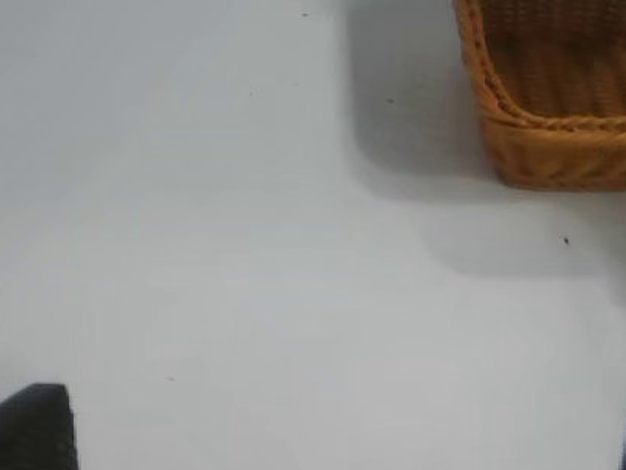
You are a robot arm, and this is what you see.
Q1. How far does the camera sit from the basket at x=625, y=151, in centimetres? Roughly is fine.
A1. about 38 centimetres

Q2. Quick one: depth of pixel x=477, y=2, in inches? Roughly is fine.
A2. about 17 inches

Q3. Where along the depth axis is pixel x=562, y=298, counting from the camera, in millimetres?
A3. about 391 millimetres

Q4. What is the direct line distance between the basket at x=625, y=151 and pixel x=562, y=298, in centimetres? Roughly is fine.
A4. about 8 centimetres

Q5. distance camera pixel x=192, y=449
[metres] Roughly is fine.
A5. about 0.34 metres

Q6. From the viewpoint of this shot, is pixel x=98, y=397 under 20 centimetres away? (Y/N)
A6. N

